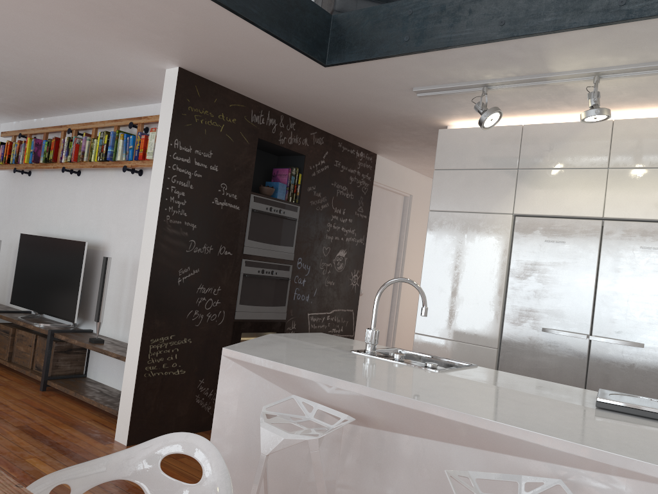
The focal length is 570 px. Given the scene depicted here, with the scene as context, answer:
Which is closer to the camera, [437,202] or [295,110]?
[437,202]

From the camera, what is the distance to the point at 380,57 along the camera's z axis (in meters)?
3.17

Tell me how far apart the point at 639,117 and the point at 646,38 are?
45.3 inches

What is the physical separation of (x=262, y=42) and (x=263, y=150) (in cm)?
176

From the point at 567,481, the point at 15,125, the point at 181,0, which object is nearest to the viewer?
the point at 567,481

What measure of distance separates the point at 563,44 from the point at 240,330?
293cm

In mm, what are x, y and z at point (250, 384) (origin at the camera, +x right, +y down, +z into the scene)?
(-357, 622, 2584)

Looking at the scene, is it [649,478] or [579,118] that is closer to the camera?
[649,478]

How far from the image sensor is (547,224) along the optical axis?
373 centimetres

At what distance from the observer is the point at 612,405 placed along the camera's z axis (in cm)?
212

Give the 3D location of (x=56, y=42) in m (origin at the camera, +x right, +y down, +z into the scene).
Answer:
(-1.73, -1.30, 3.62)

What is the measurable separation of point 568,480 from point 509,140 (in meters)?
2.67

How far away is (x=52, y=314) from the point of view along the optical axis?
510cm

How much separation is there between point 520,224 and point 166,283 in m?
2.42

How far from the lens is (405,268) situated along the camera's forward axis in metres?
6.37

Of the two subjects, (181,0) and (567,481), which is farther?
(181,0)

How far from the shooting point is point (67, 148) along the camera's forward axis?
5.33m

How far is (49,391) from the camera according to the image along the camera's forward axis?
4748 millimetres

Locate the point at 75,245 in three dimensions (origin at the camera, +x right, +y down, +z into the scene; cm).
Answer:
(-222, -1, 500)

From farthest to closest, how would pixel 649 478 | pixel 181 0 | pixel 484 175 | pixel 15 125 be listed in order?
pixel 15 125 > pixel 484 175 > pixel 181 0 > pixel 649 478

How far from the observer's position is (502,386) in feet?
7.83

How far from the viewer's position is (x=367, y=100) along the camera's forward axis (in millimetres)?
3990

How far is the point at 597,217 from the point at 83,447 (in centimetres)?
352
